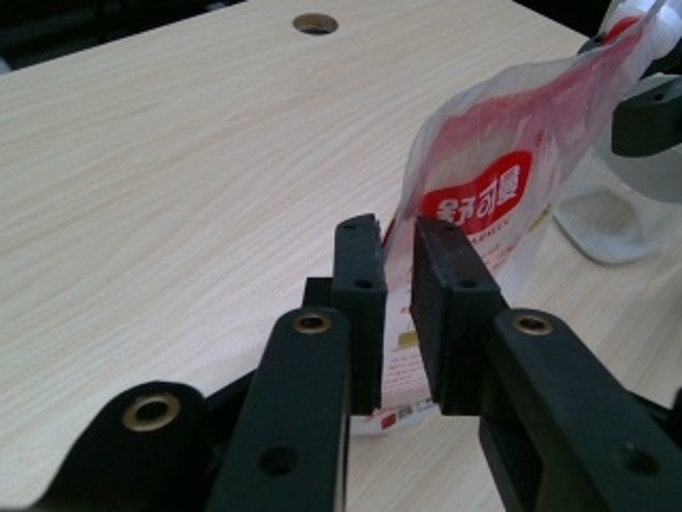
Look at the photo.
[INFO] distance between the surface at (367, 385) and the surface at (160, 77): 41.8 cm
[INFO] estimated depth of the surface at (525, 75): 10.7 cm
[INFO] Euclidean distance the surface at (374, 246) to the surface at (337, 353): 3.5 cm
[INFO] the surface at (337, 353) depth (from camera): 6.9 cm
[INFO] camera depth of the surface at (367, 385): 8.5 cm
[INFO] deeper of the surface at (160, 77) and the surface at (248, 312): the surface at (160, 77)
[INFO] the surface at (374, 246) depth estimate: 9.9 cm
[INFO] the surface at (525, 75) ↔ the surface at (248, 312) distance: 21.6 cm
